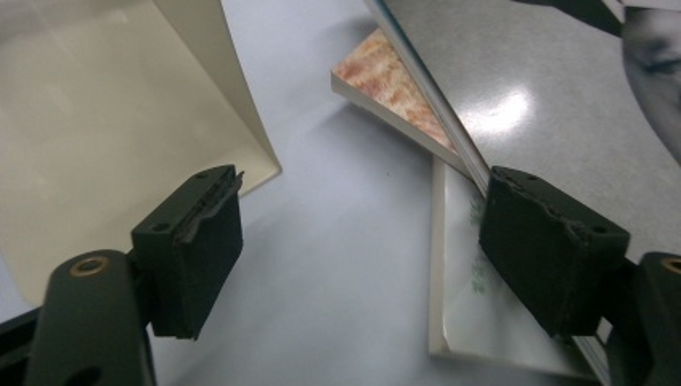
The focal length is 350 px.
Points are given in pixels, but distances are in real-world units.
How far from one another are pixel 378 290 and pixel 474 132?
0.060 m

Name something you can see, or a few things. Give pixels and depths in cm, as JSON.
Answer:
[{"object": "orange-patterned booklet", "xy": [386, 79], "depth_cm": 12.2}]

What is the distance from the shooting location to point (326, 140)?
136 millimetres

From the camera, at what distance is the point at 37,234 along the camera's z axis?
0.111 m

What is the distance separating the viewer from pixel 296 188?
127 millimetres

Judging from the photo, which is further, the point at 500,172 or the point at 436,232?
the point at 436,232

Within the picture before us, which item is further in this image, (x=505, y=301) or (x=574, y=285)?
(x=505, y=301)

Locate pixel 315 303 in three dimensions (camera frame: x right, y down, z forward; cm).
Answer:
(-0.8, 3.5, 11.1)

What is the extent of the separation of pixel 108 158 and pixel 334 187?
0.082m

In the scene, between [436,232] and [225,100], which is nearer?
[436,232]

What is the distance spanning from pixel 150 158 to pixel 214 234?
0.064 m

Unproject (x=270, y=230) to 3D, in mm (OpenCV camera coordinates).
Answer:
(-24, 13, 120)

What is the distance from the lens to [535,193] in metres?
0.080

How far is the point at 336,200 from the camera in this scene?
127 mm

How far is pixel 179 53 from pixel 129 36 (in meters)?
0.024

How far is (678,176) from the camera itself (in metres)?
0.105

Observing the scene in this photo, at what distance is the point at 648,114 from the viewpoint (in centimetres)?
11.5

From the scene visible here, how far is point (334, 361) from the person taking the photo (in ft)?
0.344
